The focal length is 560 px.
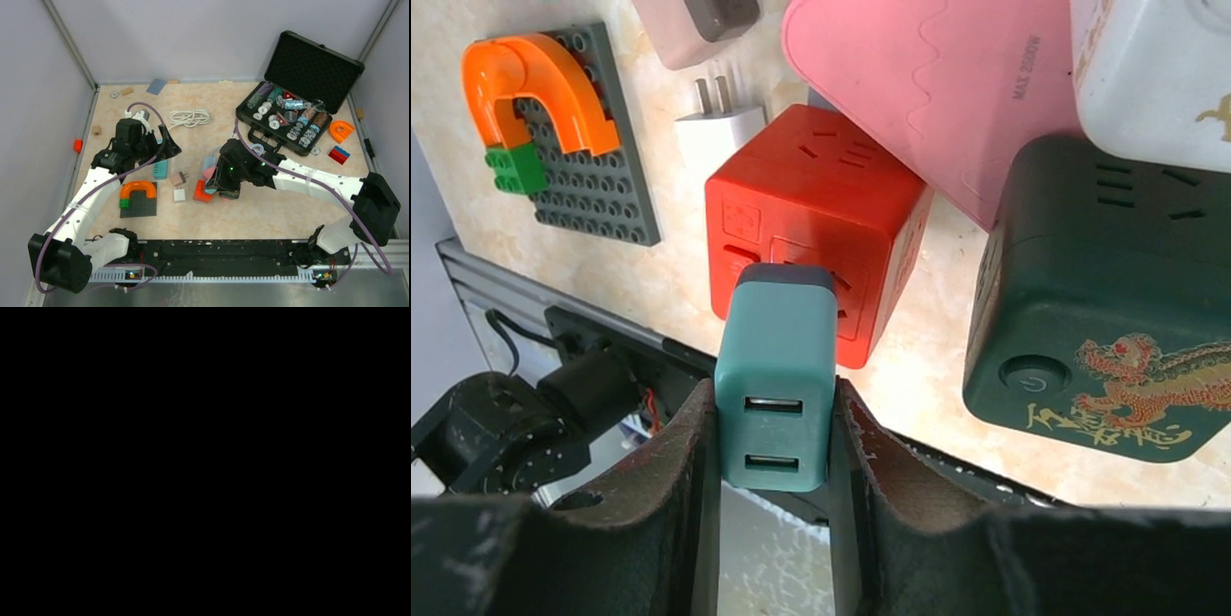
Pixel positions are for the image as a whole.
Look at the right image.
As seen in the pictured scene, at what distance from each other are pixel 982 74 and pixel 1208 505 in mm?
201

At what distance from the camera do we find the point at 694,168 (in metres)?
0.267

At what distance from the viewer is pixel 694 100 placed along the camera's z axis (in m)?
0.282

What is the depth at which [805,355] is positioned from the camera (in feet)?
0.385

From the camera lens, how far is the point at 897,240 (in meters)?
0.154

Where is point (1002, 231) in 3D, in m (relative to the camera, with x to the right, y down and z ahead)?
(0.043, -0.018, 0.135)

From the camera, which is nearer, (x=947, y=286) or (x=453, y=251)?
(x=947, y=286)

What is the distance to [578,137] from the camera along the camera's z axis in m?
0.313

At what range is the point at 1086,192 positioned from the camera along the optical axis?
0.418 ft

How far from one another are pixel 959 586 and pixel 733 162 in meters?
0.143

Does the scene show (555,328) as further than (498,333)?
No

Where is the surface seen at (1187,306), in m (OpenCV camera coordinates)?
(0.069, 0.000, 0.107)

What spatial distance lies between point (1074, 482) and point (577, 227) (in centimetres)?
34.4

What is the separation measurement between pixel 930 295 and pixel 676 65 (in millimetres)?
155

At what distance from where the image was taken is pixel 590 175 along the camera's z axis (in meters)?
0.345

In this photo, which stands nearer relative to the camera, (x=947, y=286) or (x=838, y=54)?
(x=838, y=54)

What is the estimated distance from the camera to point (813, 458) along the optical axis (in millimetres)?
125
